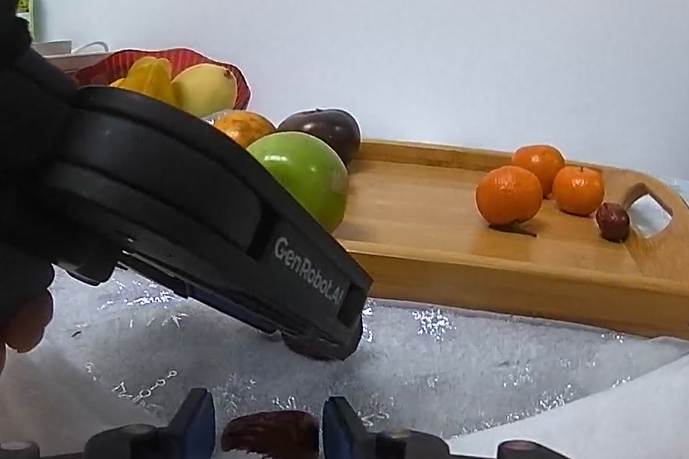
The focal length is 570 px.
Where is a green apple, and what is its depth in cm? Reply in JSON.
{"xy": [311, 171], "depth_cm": 25.8}
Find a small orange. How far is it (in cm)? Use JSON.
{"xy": [508, 195], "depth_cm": 29.4}
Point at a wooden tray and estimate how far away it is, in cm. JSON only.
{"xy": [412, 226], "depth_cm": 31.9}
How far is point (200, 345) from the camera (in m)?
0.229
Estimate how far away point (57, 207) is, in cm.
9.9
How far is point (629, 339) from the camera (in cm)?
20.7
